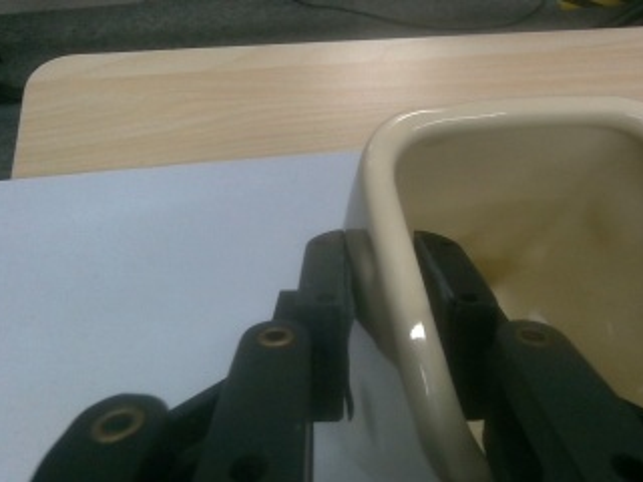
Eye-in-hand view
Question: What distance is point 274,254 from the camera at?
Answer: 7.7 inches

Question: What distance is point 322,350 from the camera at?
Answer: 3.1 inches

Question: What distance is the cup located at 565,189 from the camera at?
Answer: 5.3 inches

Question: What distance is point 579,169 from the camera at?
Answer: 4.8 inches

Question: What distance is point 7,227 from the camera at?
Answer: 7.6 inches

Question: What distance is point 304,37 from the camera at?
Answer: 48.4 inches

